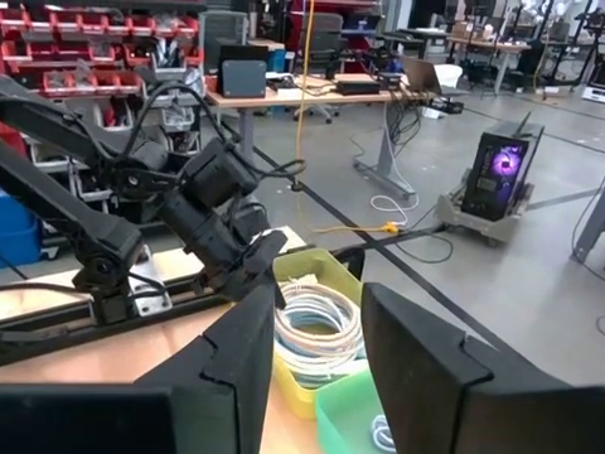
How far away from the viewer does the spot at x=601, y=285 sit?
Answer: 2383 millimeters
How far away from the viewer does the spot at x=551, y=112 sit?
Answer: 5726 millimeters
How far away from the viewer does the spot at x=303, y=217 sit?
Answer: 2782 millimeters
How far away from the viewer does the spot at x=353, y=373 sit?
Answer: 482 millimeters
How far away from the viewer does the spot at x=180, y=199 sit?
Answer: 483 millimeters
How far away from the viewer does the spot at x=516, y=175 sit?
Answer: 2459 millimeters
